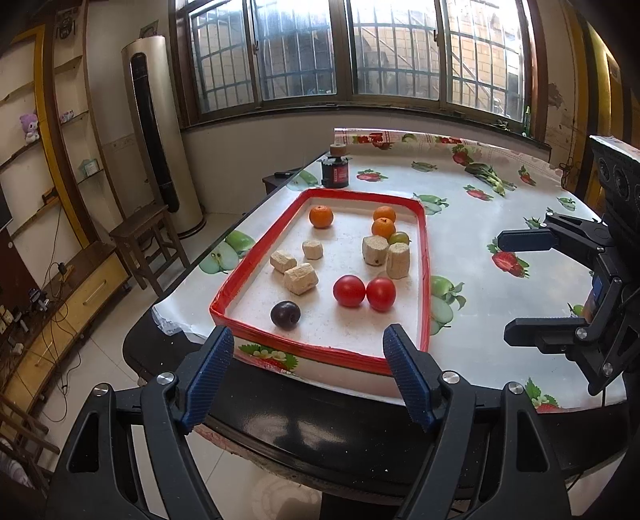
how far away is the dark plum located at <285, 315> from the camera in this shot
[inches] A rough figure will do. The depth is 9in.
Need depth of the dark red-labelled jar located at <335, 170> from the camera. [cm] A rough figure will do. Somewhere near 48cm.
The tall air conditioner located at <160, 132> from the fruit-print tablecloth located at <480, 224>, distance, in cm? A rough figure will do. Estimated: 194cm.
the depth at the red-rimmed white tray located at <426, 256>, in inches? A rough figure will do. 11in.
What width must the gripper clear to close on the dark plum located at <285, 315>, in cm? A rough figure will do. About 3cm across.
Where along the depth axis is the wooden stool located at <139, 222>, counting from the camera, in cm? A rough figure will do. Close to 124cm.
